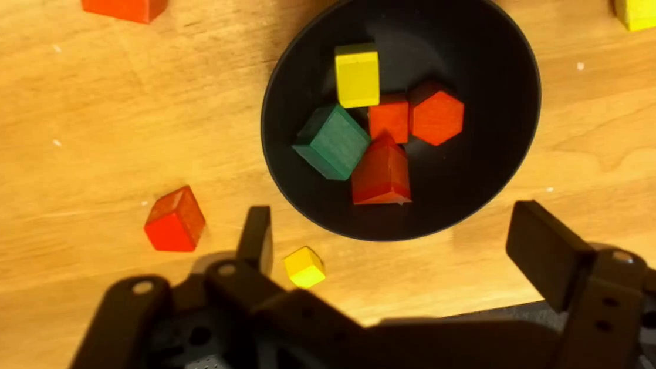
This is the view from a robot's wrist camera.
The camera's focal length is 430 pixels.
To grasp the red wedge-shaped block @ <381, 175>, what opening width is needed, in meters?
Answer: 0.040 meters
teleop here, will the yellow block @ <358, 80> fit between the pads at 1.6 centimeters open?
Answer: No
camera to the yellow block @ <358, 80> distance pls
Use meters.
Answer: 0.273 meters
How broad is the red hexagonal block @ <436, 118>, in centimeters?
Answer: 3.7 centimeters
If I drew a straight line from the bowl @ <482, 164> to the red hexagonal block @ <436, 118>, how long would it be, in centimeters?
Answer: 4.8 centimeters
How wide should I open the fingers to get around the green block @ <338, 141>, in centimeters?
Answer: 4.6 centimeters
